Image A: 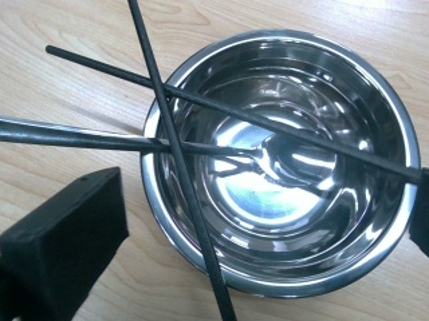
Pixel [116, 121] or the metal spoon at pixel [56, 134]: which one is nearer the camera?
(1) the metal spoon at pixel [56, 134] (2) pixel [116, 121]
1
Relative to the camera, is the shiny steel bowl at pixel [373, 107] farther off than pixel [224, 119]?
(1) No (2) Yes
1
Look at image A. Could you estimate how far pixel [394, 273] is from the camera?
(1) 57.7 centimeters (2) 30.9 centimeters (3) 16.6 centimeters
3
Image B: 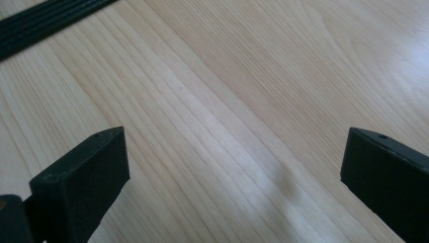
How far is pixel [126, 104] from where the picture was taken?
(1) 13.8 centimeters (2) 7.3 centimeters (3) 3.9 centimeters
1
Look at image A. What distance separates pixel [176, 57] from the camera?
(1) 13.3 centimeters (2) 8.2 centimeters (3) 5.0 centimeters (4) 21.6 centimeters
4
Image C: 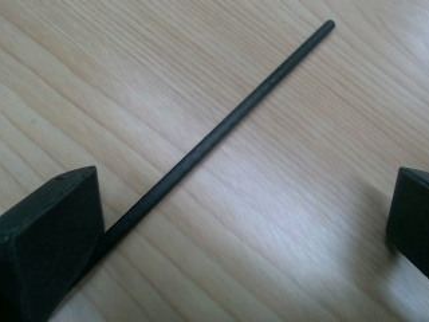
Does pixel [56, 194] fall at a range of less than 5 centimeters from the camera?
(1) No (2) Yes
1
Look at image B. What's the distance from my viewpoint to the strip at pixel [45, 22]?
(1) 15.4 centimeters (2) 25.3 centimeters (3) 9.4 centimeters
1
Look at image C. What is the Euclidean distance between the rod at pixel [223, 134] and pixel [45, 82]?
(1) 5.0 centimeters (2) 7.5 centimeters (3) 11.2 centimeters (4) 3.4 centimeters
2
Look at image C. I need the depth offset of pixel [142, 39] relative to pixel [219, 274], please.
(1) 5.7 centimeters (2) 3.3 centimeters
2
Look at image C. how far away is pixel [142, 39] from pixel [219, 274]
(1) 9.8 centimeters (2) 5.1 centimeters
1
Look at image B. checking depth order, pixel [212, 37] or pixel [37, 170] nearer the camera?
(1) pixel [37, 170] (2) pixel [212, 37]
1
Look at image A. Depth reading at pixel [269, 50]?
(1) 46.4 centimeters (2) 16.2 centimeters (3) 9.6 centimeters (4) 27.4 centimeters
2
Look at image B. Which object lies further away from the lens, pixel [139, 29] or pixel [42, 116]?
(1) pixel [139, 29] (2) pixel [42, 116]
1
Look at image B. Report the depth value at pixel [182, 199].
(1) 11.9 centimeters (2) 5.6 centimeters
1
